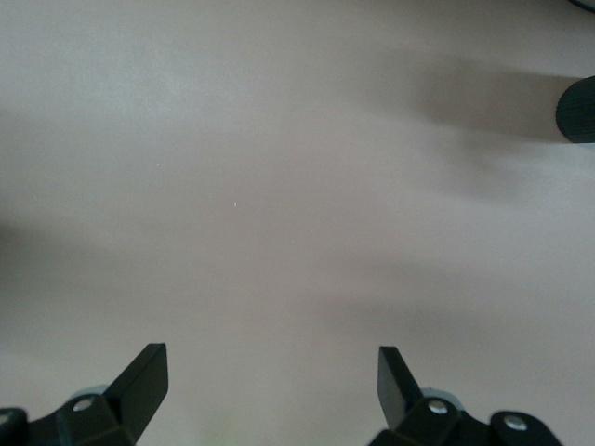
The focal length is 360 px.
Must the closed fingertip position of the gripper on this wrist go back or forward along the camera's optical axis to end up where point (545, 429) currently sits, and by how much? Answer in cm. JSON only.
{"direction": "back", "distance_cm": 7.1}

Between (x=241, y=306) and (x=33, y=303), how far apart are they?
1.106 ft

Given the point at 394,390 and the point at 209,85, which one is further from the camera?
the point at 209,85

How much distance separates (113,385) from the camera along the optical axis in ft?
0.380

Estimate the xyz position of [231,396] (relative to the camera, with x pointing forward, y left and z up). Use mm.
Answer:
(617, 119, -297)

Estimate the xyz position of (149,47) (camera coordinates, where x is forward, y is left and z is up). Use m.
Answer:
(0.514, 0.217, 0.255)

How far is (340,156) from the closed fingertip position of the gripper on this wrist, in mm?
423

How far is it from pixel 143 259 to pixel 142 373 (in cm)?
48.4

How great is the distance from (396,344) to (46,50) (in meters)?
0.700

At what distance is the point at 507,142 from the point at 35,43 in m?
0.710

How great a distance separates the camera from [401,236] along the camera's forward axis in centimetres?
57.2

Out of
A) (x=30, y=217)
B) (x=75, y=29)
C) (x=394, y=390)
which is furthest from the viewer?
(x=30, y=217)

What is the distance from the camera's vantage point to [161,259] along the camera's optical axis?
571mm

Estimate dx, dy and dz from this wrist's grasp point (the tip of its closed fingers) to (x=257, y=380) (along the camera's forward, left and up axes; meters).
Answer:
(0.449, 0.061, -0.207)

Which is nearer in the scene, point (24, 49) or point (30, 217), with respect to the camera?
point (24, 49)

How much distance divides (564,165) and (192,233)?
0.591 m

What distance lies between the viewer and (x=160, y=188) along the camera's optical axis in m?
0.551

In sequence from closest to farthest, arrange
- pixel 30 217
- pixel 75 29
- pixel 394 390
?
pixel 394 390, pixel 75 29, pixel 30 217

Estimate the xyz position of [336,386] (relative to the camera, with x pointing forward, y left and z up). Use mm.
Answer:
(618, -62, -280)

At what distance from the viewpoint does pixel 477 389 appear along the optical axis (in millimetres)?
623

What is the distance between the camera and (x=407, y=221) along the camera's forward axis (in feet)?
1.862

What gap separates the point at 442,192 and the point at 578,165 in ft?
0.716

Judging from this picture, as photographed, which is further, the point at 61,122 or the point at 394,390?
the point at 61,122

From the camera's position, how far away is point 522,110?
540mm

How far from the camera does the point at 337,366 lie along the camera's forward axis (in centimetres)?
61.1

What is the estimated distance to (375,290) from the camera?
587 mm

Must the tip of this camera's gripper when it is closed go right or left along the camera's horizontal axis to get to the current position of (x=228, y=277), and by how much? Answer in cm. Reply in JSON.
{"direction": "left", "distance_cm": 10.4}
